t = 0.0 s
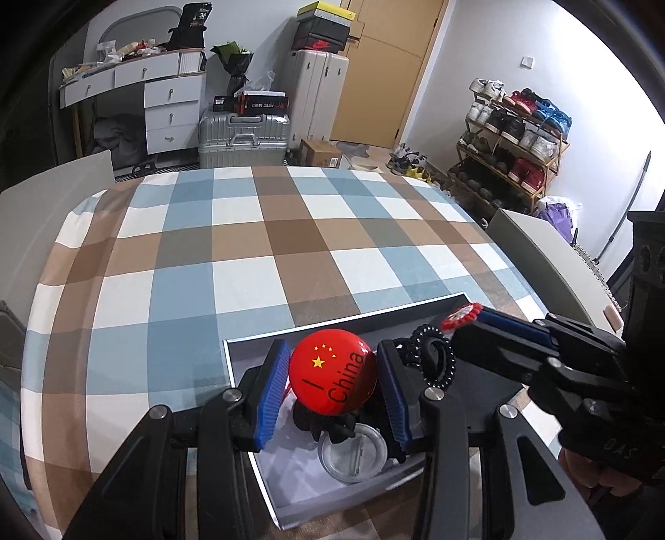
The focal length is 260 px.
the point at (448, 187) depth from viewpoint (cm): 159.7
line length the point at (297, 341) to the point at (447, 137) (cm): 222.3
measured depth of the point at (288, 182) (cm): 37.8
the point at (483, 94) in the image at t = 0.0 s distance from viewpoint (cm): 105.0
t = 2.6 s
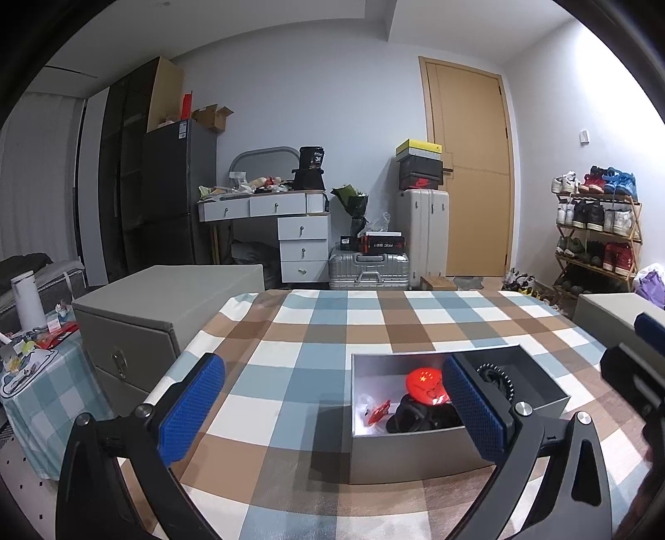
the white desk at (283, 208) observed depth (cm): 162.4
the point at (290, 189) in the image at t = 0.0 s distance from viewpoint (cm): 36.5
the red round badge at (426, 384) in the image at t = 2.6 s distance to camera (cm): 19.1
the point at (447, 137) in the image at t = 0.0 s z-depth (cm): 171.2
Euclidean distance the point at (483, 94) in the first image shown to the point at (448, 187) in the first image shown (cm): 73.9
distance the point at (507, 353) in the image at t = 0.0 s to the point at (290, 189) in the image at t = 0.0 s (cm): 35.6
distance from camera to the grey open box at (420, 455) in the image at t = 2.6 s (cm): 13.6
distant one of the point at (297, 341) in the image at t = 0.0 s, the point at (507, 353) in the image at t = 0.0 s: point at (297, 341) in the image at t = 0.0 s
